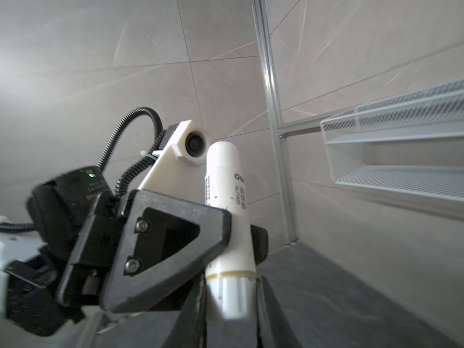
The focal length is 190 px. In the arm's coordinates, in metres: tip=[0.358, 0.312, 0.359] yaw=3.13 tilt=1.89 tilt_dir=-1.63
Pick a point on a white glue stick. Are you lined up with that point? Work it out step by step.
White glue stick: pixel (231, 271)
Going straight down, the gripper lands at: (231, 285)
Offset right in the picture: about 0.002 m
Offset up in the picture: about -0.009 m (as if seen from straight overhead; perspective puts the point's pixel above the landing spot)
Picture right, in the arm's axes = (cos(yaw), sin(yaw)) = (cos(3.13), sin(3.13)) = (-1.000, 0.012)
Picture up, in the arm's axes = (-sin(yaw), cos(yaw)) = (-0.012, -1.000)
Move = offset right * picture right + offset up * picture up = 0.002 * (-1.000, 0.012) + (-0.009) * (-0.012, -1.000) = (-0.002, 0.009) m
New position = tip + move = (0.358, 0.312) + (-0.002, 0.009) = (0.356, 0.321) m
Length of the move = sqrt((-0.002)^2 + 0.009^2) = 0.009 m
Lined up (within 0.02 m)? 0.009 < 0.02, so yes
